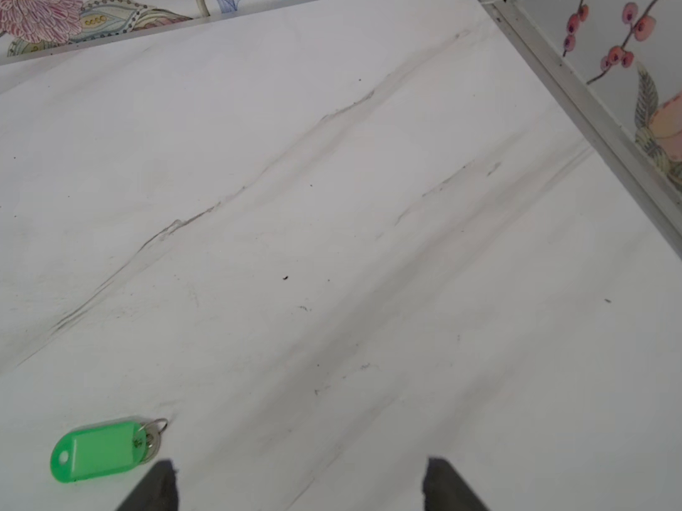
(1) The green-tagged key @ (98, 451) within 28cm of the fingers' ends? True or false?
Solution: True
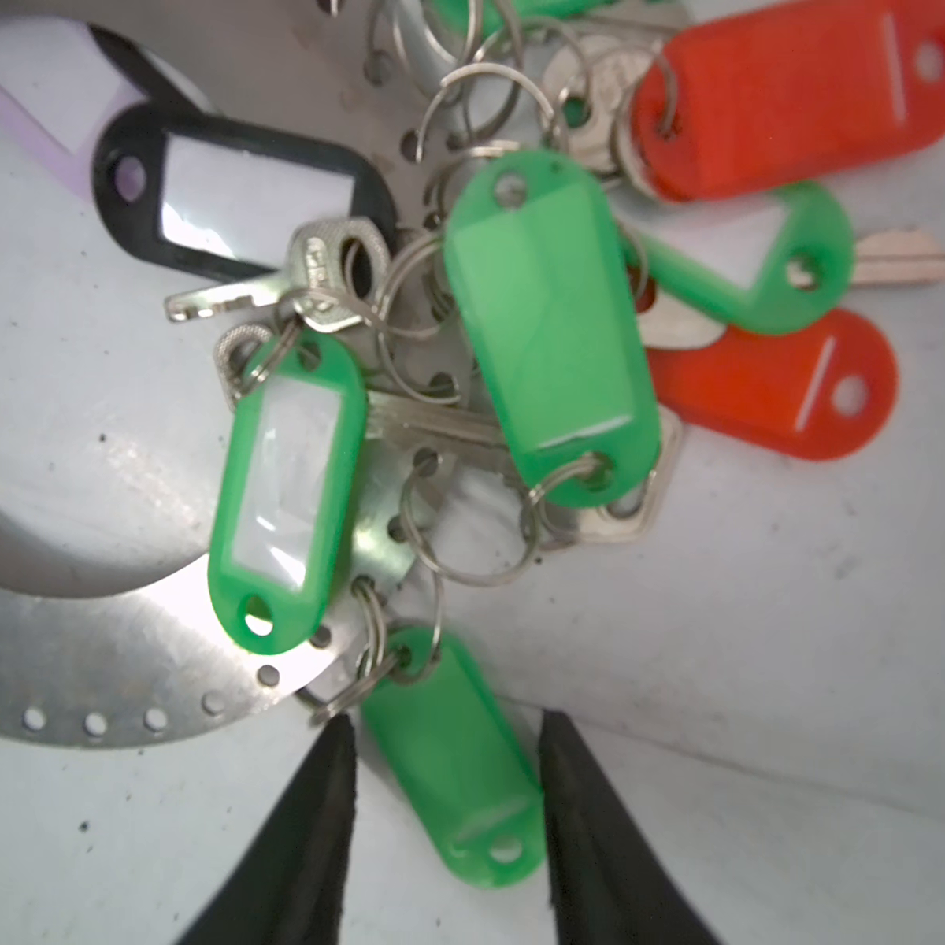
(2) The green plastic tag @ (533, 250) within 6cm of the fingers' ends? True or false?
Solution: False
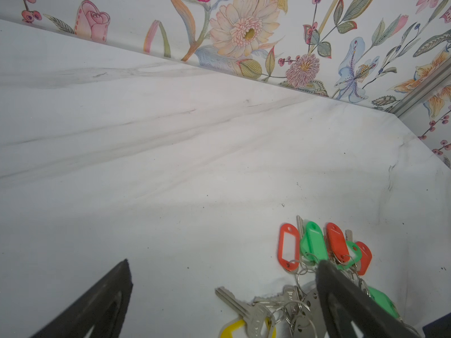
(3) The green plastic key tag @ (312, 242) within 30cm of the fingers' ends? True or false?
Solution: True
